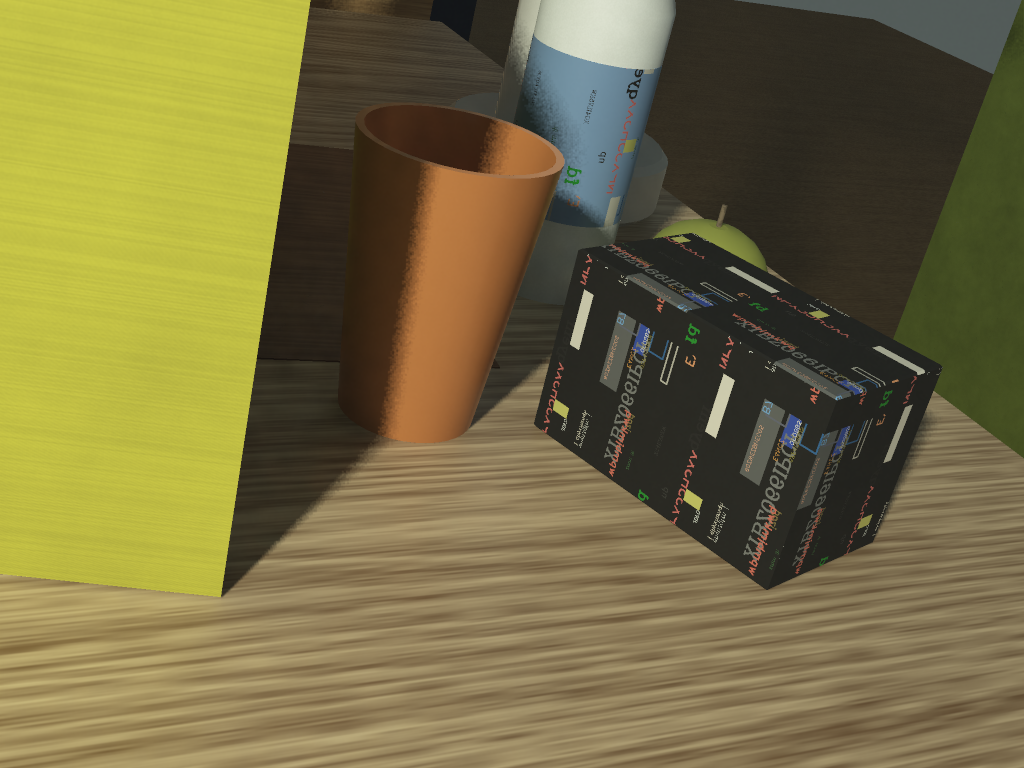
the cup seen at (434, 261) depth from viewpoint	46.2 centimeters.
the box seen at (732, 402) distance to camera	46.2 centimeters.
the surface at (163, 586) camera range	39.3 centimeters.
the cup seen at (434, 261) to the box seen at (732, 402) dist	11.1 centimeters.
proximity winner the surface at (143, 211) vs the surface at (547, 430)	The surface at (143, 211).
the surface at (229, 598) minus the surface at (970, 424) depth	-22.9 centimeters.
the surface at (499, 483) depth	49.0 centimeters.
